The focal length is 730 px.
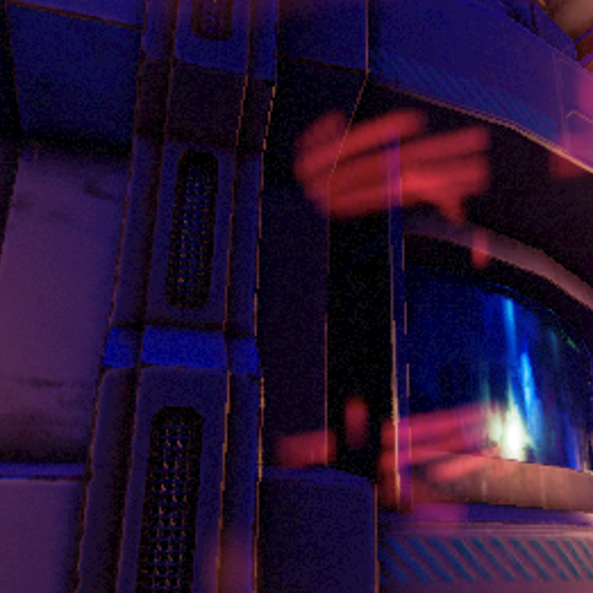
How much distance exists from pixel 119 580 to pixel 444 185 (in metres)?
2.26

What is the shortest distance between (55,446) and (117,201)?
0.95 metres

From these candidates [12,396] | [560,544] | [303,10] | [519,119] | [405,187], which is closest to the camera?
[560,544]

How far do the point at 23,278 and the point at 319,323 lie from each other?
3.45 ft

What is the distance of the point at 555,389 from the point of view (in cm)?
388

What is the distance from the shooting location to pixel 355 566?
79.2 inches

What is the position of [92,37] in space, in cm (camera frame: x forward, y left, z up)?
(265, 66, 87)

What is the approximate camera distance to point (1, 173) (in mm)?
3057

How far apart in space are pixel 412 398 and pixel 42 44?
2024mm

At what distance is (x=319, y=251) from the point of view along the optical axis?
3.02 m

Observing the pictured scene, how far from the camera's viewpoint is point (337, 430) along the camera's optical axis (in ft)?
9.39

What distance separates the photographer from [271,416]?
271 cm

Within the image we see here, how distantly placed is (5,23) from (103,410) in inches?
61.4

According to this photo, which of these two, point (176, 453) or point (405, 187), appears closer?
point (176, 453)

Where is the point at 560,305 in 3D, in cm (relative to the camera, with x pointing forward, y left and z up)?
(407, -156, -6)

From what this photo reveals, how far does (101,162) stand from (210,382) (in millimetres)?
1374

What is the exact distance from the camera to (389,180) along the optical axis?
292cm

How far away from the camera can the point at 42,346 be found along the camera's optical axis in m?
2.69

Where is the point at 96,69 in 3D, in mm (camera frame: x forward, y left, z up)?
(2750, 667, 789)

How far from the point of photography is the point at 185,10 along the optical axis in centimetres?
246

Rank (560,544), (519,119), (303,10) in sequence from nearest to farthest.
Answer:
1. (560,544)
2. (303,10)
3. (519,119)

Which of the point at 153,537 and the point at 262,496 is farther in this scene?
the point at 262,496

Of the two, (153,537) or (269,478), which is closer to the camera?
(153,537)
